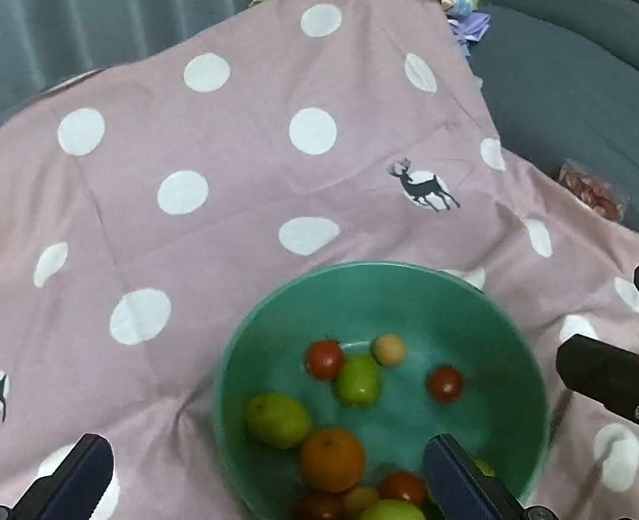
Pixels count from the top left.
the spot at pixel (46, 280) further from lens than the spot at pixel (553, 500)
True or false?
True.
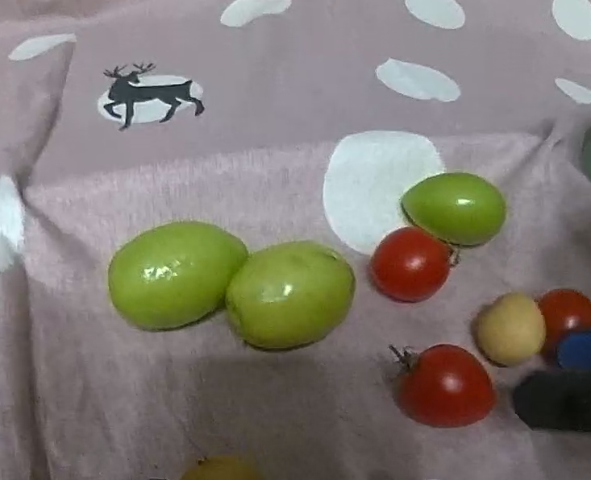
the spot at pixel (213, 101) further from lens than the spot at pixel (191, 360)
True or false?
True.
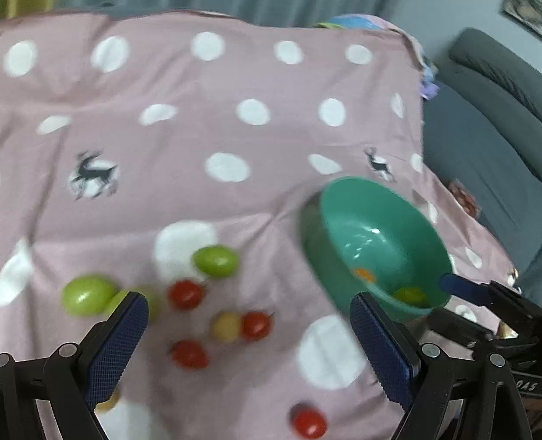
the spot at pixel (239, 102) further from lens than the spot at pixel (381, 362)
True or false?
True.
